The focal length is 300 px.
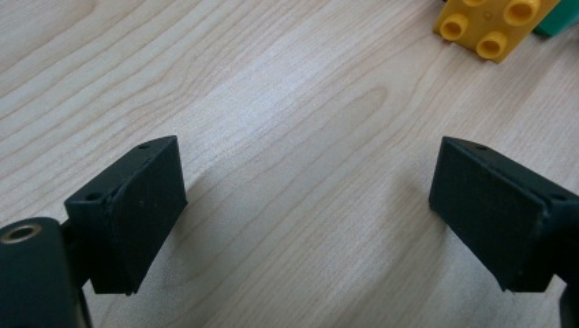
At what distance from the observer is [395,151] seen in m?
0.107

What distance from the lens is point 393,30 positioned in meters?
0.131

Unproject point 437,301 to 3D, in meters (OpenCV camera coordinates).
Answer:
(0.044, 0.041, 0.088)

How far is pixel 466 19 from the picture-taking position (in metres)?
0.118

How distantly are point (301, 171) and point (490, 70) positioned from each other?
0.303 feet

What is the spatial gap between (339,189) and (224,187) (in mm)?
39

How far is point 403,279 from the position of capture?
0.090 m

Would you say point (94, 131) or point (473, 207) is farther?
point (94, 131)

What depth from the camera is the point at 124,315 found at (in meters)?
0.085

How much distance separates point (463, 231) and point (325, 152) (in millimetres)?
49

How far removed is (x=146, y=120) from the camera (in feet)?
0.362

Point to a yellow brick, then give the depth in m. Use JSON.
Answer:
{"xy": [493, 23], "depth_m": 0.113}

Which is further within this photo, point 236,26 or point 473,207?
point 236,26

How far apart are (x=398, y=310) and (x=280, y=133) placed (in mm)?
69

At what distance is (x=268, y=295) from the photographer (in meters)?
0.088

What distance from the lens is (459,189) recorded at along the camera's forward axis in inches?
2.95

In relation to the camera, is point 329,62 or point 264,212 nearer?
point 264,212

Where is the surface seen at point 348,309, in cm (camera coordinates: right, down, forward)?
(1.7, 4.3, 8.7)
